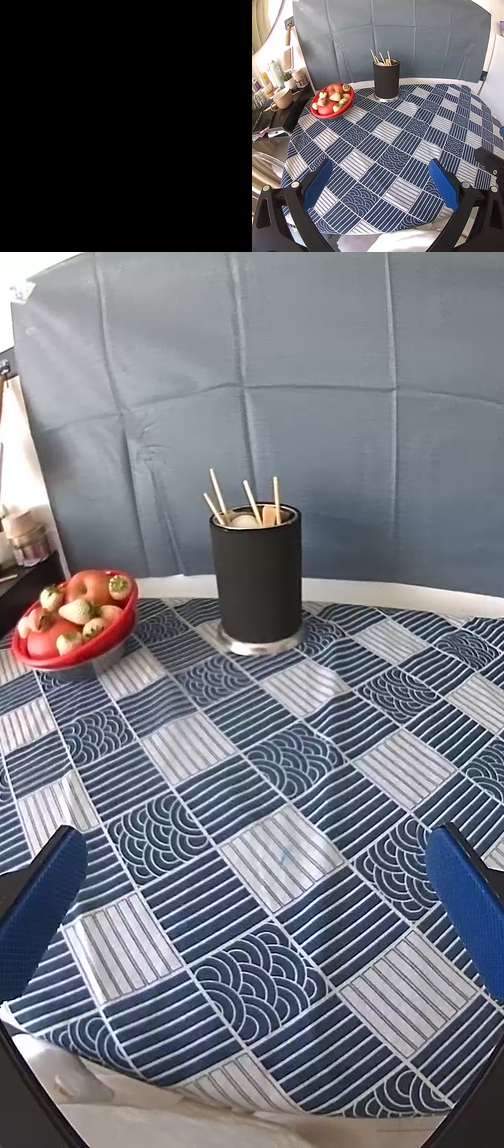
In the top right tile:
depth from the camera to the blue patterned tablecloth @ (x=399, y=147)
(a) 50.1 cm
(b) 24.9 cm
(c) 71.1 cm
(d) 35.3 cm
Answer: d
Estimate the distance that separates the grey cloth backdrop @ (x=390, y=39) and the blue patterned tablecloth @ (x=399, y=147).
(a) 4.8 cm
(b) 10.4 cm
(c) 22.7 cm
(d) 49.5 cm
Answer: d
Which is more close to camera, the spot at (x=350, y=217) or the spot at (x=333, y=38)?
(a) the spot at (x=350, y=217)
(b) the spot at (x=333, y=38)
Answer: a
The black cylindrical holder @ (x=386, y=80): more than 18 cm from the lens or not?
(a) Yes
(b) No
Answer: a
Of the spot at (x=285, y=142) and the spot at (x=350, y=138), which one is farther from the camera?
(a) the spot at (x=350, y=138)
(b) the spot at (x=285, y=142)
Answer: b
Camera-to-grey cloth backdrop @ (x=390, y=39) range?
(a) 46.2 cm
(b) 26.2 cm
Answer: a
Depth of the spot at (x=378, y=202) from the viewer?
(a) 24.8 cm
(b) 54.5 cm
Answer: a
